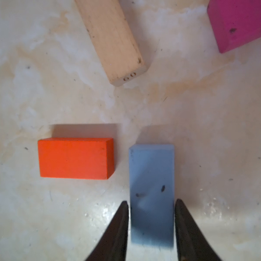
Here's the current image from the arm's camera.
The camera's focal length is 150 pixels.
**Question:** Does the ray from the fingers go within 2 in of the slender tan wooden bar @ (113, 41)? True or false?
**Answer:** false

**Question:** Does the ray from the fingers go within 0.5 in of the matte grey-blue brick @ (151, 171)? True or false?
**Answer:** false

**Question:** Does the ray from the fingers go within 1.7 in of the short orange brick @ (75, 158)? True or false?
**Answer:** false

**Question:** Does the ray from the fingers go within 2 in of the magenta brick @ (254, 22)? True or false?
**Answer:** false

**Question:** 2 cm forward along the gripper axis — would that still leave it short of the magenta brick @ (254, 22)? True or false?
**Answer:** true

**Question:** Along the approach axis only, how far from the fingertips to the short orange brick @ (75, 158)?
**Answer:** 18 mm

